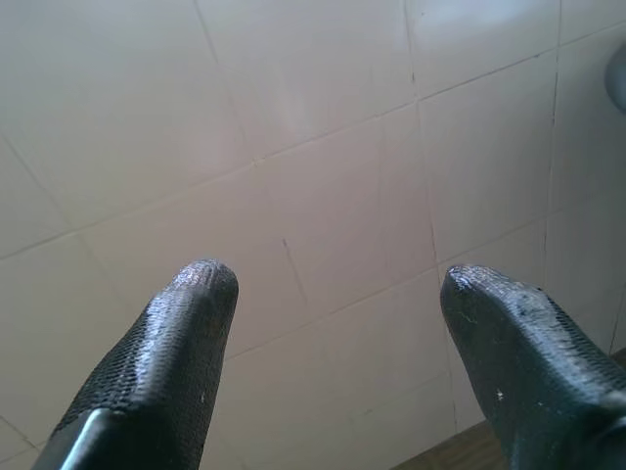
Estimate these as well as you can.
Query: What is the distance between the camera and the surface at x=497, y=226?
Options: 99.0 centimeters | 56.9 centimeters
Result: 56.9 centimeters
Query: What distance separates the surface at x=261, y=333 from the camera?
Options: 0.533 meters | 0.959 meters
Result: 0.533 meters
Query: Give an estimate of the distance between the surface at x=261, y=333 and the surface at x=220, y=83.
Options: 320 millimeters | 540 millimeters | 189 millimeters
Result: 320 millimeters
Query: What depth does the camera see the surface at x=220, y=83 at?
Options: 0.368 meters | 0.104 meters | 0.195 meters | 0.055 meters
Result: 0.368 meters
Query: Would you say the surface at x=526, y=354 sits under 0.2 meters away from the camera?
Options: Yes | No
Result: Yes
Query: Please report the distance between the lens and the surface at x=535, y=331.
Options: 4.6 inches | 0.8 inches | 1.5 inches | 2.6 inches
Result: 2.6 inches
